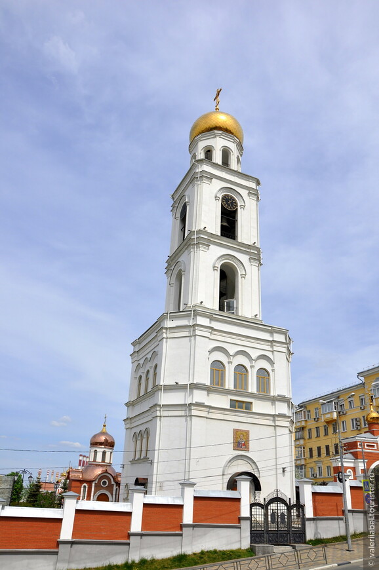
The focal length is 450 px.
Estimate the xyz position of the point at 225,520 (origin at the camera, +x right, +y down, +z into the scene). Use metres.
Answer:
(1.48, 9.60, 18.44)

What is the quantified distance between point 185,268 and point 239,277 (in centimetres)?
371

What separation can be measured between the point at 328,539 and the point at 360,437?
26.8ft

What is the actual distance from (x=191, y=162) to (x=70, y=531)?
27.7 m

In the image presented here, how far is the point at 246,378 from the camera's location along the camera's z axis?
27.3m

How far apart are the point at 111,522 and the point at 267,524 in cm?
676

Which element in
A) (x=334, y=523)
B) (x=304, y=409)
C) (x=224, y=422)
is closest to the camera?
(x=334, y=523)

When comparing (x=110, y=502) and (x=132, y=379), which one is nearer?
(x=110, y=502)

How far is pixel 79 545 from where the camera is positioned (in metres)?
16.0

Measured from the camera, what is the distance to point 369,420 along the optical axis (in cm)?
2930

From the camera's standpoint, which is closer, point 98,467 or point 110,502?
point 110,502

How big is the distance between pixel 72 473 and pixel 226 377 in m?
37.2

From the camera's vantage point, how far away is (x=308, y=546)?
1883cm

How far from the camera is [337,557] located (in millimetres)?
17438

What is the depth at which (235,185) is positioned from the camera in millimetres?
33625

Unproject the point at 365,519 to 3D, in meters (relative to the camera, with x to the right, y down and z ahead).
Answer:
(8.51, 11.36, 21.88)

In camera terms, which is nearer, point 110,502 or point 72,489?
point 110,502

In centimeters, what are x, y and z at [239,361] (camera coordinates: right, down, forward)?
(304, 463, 2744)

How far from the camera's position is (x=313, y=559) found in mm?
16641

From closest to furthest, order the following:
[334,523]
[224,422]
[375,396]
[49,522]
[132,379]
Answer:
[49,522] → [334,523] → [224,422] → [132,379] → [375,396]

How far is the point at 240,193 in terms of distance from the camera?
33.7m

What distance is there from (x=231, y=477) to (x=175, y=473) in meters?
3.17

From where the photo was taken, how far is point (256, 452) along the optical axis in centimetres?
2545
